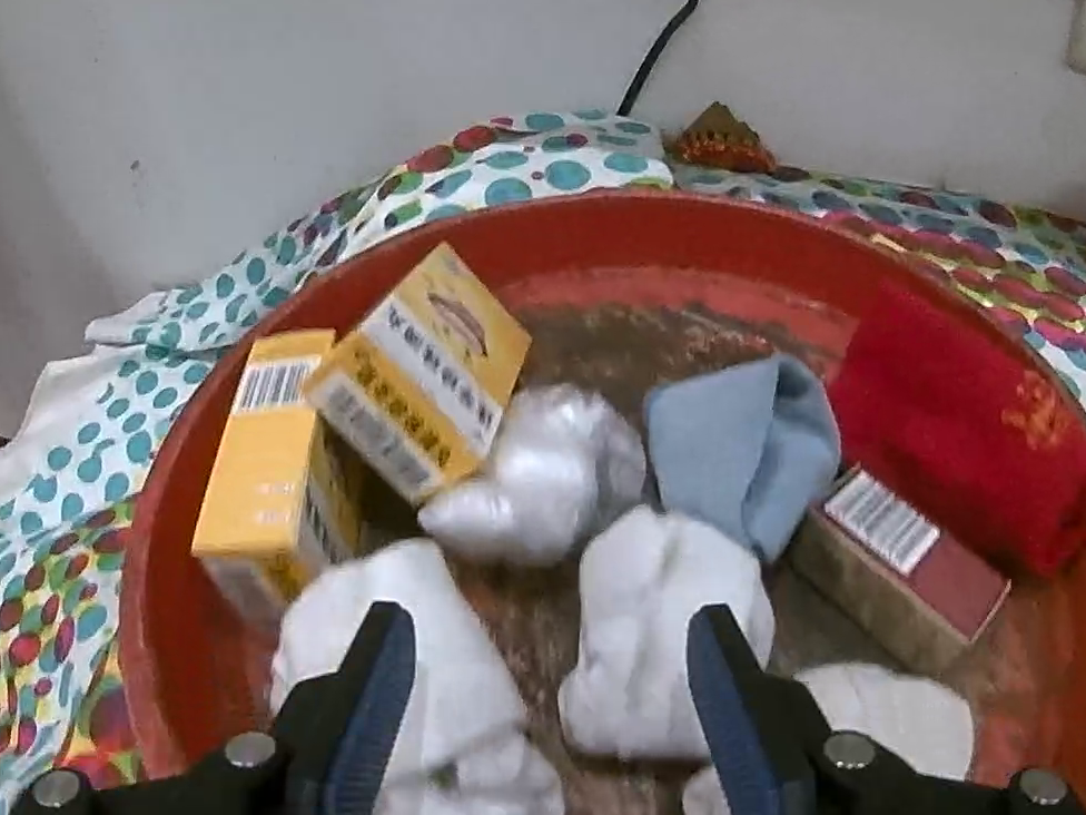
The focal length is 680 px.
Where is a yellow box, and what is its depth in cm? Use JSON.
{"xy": [421, 382], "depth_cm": 18.2}
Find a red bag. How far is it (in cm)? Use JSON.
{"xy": [970, 432], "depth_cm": 18.8}
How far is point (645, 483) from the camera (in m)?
0.201
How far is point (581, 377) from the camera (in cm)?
27.0
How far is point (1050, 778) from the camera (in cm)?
6.1
